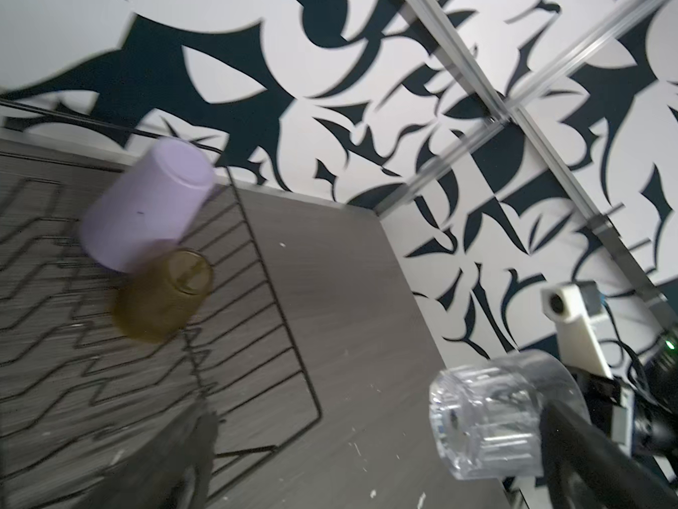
(1) The surface at <504, 225> is further than the surface at <247, 176> by how much?
Solution: ~15.6cm
(2) Which is closer to the camera if you compare the surface at <323, 343> and the surface at <140, 480>?
Solution: The surface at <140, 480>
(3) Q: distance between the surface at <140, 480> and the surface at <350, 235>?
Solution: ~75.6cm
